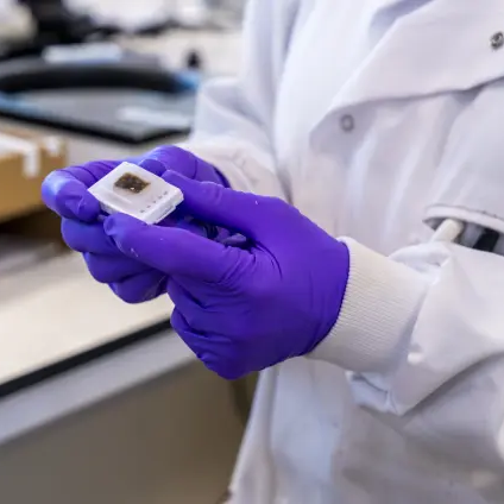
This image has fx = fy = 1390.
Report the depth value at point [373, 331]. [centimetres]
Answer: 86.7 centimetres.
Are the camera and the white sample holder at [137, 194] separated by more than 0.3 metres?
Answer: Yes.
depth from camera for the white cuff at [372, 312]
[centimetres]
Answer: 86.3 centimetres.
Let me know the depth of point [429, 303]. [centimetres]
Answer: 86.4 centimetres.
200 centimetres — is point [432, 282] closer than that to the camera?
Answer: Yes.
